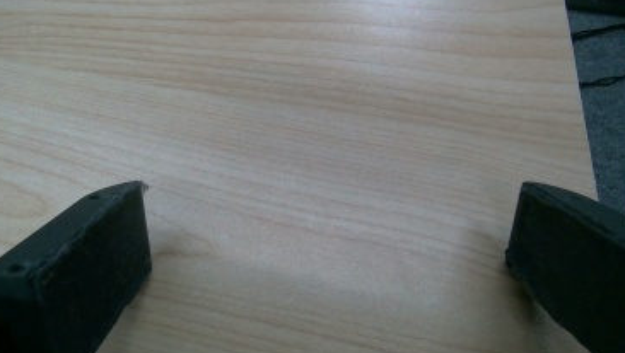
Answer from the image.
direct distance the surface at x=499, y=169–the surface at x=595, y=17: 112.0 centimeters
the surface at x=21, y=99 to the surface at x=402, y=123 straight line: 14.3 centimeters
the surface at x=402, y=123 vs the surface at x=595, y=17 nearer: The surface at x=402, y=123
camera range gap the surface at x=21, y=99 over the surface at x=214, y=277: 2.8 centimeters
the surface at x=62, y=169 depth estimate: 12.3 centimeters
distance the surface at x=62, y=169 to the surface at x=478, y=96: 14.9 centimeters
